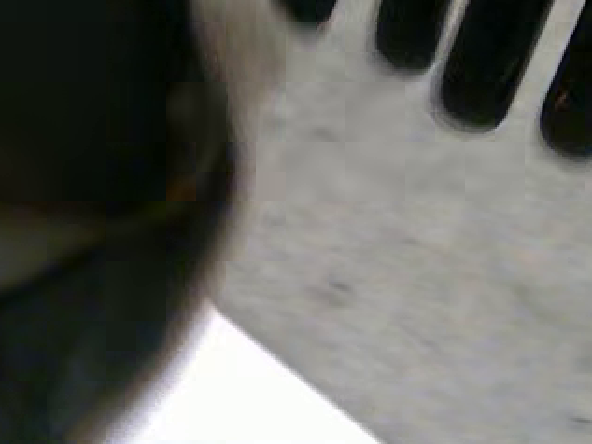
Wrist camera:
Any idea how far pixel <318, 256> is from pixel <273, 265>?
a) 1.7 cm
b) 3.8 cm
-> b) 3.8 cm
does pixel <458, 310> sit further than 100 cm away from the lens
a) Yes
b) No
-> b) No
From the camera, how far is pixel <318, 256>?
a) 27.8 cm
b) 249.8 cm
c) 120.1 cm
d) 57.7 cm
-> d) 57.7 cm
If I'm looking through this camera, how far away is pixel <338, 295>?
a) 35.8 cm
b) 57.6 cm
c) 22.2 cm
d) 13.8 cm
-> b) 57.6 cm
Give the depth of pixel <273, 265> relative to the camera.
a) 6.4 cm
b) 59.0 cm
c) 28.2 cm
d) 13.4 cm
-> b) 59.0 cm
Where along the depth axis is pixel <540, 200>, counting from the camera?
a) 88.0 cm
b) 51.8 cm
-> b) 51.8 cm
